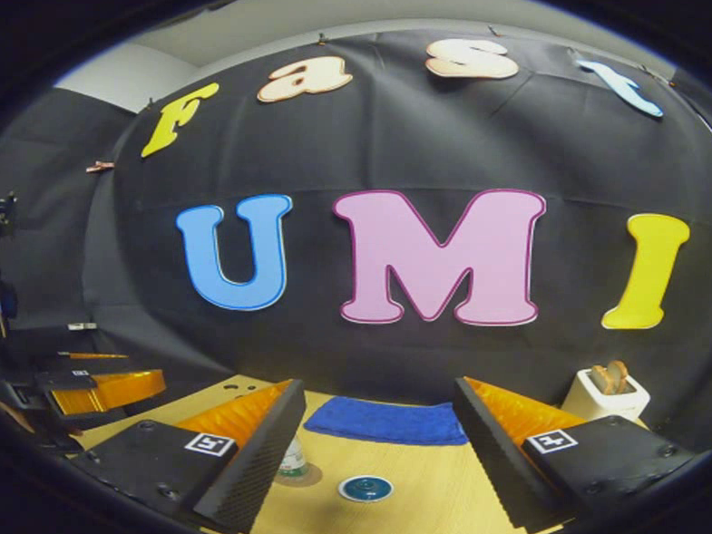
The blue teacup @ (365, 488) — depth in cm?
About 35.6cm
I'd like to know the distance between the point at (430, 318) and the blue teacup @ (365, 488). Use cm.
About 38.7cm
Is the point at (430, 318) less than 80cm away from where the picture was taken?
Yes
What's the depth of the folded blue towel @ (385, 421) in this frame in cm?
About 59.3cm
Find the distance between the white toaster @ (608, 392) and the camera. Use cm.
About 34.3cm
